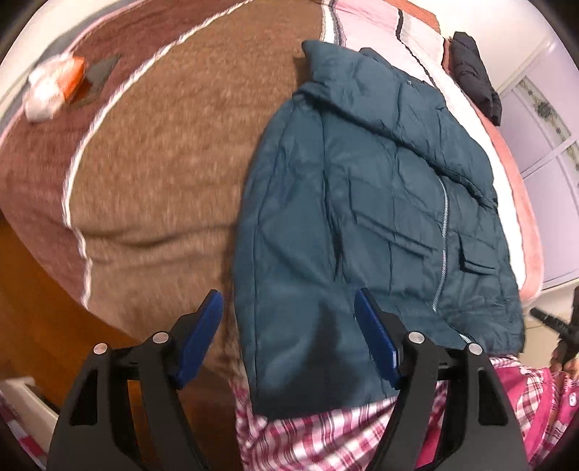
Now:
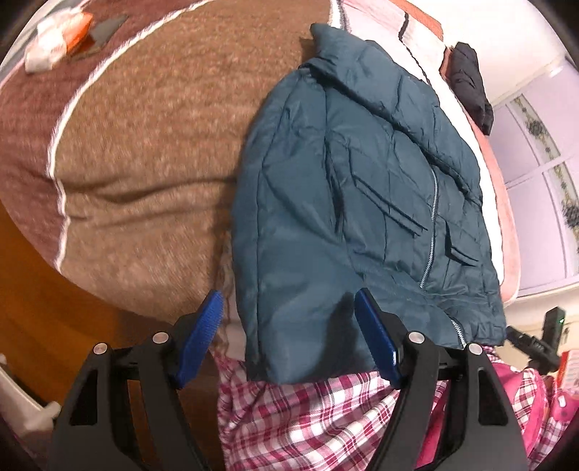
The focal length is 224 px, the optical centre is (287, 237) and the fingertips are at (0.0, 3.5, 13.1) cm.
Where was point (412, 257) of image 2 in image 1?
[421, 279]
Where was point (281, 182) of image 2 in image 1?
[278, 234]
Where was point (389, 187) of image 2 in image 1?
[394, 213]
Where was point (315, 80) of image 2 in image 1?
[310, 107]
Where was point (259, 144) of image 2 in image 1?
[256, 192]
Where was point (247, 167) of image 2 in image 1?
[244, 222]
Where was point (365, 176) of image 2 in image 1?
[367, 208]
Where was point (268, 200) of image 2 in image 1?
[265, 256]
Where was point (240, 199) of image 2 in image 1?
[239, 255]
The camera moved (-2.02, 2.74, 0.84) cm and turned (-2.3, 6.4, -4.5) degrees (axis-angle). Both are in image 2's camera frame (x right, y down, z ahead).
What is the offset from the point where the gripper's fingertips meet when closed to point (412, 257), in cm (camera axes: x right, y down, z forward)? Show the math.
Same point in image 1: (421, 279)
Lens distortion: too large to triangulate
Estimated depth ≈ 23.0 cm
Right of the camera ≈ 14.4 cm
Down from the camera ≈ 2.3 cm
From the fingertips = (right, down, depth) - fingertips = (14.4, 2.3, 23.0) - (0.0, 3.5, 13.1) = (14.4, -1.2, 9.9) cm
If I closed now, would that point be between the fingertips? no
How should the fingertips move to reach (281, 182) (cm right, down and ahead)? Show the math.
Same point in image 1: (278, 234)
Lens distortion: small
With the camera's turn undone = (278, 234) rotated by (2.3, -6.4, 4.5) degrees = (253, 223)
Shift in y = 223 - 182 = 41 px
Pixels from centre = 223 - 237 = -14 px
Depth = (focal length × move down - pixels from centre × move ahead) / shift = (224 × 2.74 - (-14) × 0.84) / 41 = (613.76 - (-11.76)) / 41 = 625.52 / 41 = 15.3 cm
Right of the camera = (x - centre x) × depth / focal length = (281 - 287) × 15.3 / 224 = -0.4 cm
Down from the camera = (y - centre y) × depth / focal length = (182 - 237) × 15.3 / 224 = -3.8 cm
From the fingertips = (right, down, depth) - fingertips = (-0.4, -3.8, 15.3) - (0.0, 3.5, 13.1) = (-0.4, -7.3, 2.2) cm
If I closed now, would that point be between the fingertips? no
